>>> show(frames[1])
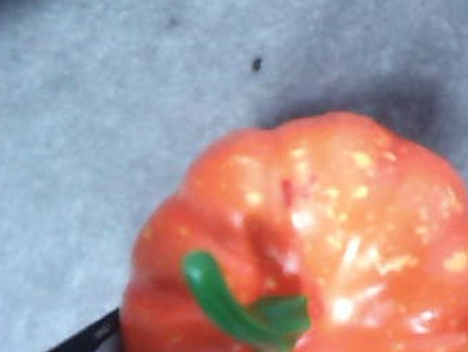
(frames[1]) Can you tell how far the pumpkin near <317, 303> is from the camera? That's 113 mm.
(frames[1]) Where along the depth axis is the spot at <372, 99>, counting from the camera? The spot at <372, 99> sits about 164 mm away.
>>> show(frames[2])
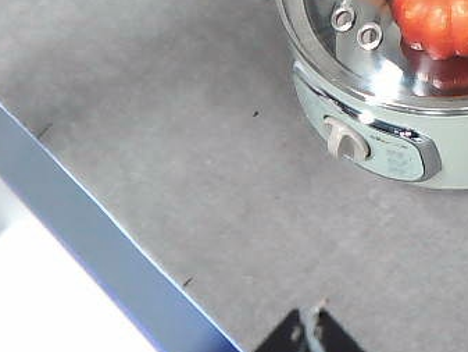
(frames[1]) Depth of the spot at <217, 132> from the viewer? That's 171 mm.
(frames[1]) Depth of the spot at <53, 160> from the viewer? Close to 177 mm.
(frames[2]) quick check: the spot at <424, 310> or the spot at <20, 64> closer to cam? Going with the spot at <424, 310>.
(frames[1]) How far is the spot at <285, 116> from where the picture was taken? Somewhere near 168 mm.
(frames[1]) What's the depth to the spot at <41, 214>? I'd estimate 178 mm.
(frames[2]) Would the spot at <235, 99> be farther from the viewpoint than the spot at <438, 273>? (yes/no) yes
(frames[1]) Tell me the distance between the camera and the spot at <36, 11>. 177 mm.
